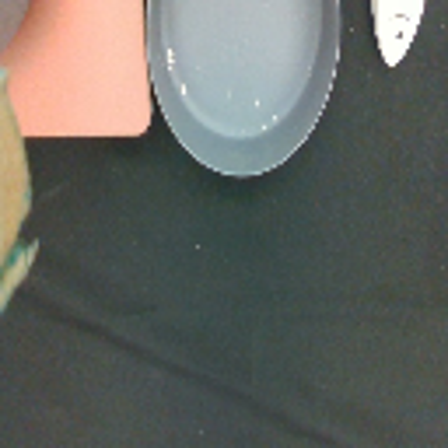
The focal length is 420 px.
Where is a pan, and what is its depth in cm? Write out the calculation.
Pixel: (243, 78)
Opposite edges: (155, 89), (330, 89)
Size in the image = 330 - 155 = 175 px
Actual size ~ 11.6 cm
Distance = focal length * actual size / size in the image = 420 * 11.6 / 175 = 27.8 cm
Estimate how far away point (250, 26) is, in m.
0.292
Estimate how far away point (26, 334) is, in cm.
36.6
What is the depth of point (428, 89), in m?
0.301
